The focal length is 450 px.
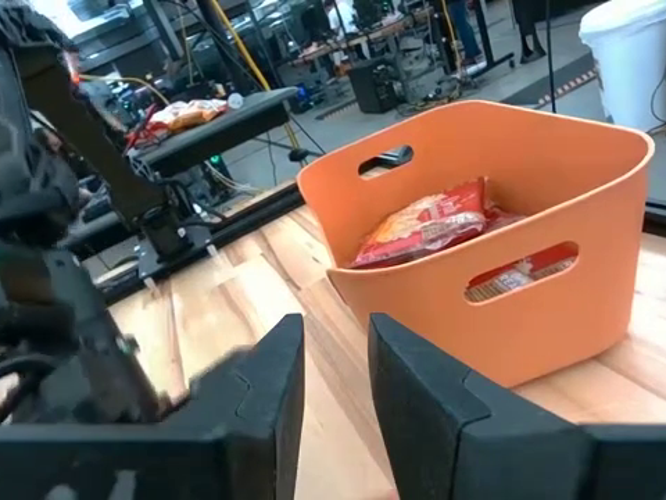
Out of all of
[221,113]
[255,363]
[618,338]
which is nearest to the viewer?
[255,363]

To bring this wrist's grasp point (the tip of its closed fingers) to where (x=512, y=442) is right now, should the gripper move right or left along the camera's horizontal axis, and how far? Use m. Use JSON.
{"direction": "right", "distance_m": 0.018}

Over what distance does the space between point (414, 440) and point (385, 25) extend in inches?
150.10

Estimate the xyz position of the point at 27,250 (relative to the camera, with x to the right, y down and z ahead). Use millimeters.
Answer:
(-160, 0, 221)

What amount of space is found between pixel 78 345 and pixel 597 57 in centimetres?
257.8

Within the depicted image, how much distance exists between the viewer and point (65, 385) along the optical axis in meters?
0.217

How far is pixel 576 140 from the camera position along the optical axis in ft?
0.941

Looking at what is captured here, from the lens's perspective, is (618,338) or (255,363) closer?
(255,363)

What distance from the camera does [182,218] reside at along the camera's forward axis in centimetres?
74.9

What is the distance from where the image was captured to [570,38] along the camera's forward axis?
3.782 metres

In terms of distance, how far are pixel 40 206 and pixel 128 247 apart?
70.0 centimetres

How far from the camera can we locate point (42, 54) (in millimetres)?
408

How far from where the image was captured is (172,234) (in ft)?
2.258

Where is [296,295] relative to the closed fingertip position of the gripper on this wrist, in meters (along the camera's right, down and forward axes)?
(-0.042, 0.029, 0.370)

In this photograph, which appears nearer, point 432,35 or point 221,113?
point 221,113

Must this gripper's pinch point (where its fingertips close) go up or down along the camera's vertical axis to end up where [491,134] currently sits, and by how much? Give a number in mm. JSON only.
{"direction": "up", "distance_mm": 112}

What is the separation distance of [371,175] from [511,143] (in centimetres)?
13.2

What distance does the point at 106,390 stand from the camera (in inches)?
8.87

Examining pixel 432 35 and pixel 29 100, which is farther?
pixel 432 35

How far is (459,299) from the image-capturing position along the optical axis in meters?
0.234

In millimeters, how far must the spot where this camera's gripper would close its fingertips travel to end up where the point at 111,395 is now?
176

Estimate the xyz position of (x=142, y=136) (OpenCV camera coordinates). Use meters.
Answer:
(-0.458, -0.271, 1.044)

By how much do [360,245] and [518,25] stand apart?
12.864 feet

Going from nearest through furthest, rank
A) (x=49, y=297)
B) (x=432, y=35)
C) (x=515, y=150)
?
(x=49, y=297) < (x=515, y=150) < (x=432, y=35)

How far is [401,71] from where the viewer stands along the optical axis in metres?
3.666

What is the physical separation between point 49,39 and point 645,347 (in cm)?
54.1

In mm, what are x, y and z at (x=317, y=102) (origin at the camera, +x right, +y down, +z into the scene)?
(-158, -1393, 4241)
